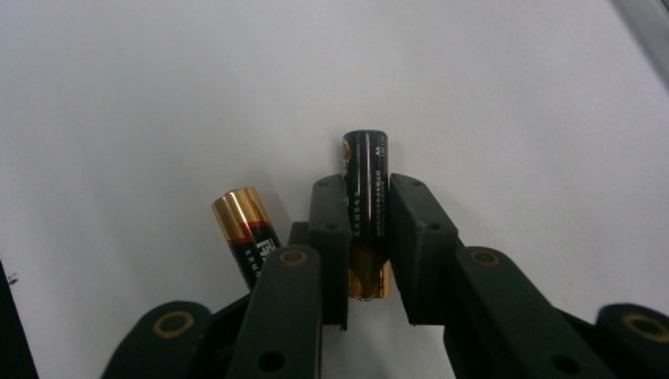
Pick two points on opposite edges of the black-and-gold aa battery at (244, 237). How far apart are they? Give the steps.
Actual size ≈ 1.3 cm
Opposite edges: (228, 245), (270, 226)
Size in the image = √((270 − 228)² + (245 − 226)²) = 46 px
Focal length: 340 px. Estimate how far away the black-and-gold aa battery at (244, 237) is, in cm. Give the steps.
Distance = focal length × actual size ÷ size in the image = 340 × 1.3 ÷ 46 = 9.6 cm
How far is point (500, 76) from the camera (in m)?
0.12
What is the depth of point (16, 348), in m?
0.11
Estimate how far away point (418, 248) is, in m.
0.07
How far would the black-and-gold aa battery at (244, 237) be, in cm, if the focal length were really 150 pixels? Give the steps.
Distance = focal length × actual size ÷ size in the image = 150 × 1.3 ÷ 46 = 4.2 cm
